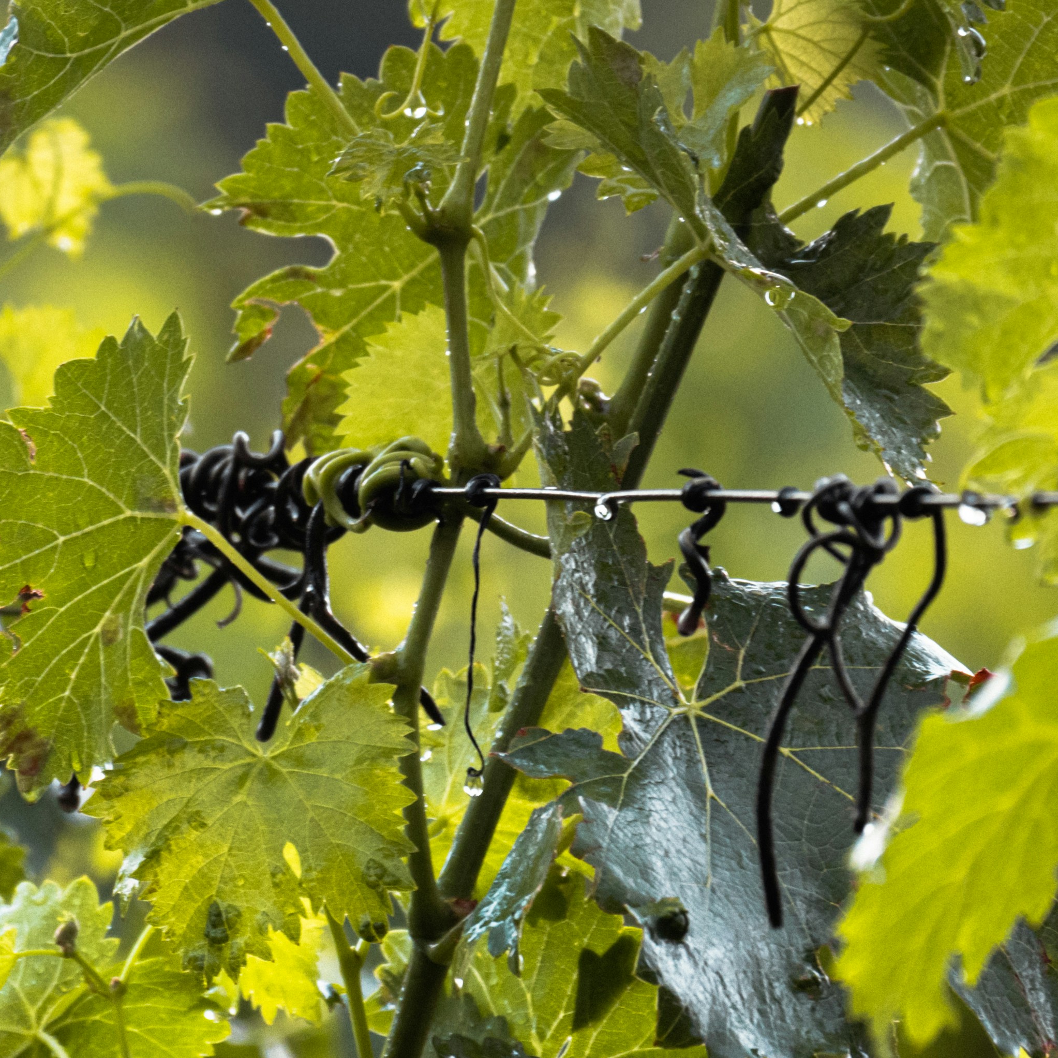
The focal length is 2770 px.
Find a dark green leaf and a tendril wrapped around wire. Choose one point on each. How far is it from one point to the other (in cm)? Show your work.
Dark green leaf: at (716, 783), depth ≈ 53.7 cm
Tendril wrapped around wire: at (860, 552), depth ≈ 47.6 cm
Difference in the image plane ≈ 4.7 cm
Depth difference = 53.7 − 47.6 = 6.1 cm
Total distance = √(difference in the image plane² + depth difference²) = √(4.7² + 6.1²) = 7.7 cm
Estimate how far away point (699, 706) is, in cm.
54.3
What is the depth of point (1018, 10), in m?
0.56
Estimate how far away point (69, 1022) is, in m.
0.61
